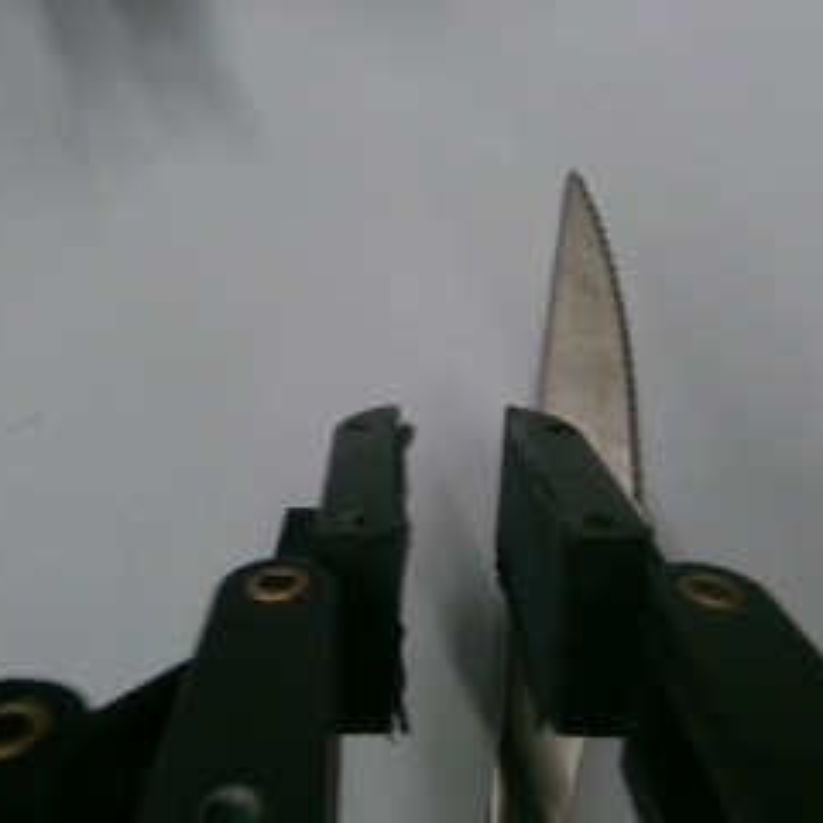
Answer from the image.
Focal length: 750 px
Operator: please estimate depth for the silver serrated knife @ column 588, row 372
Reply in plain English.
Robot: 0.133m from the camera.
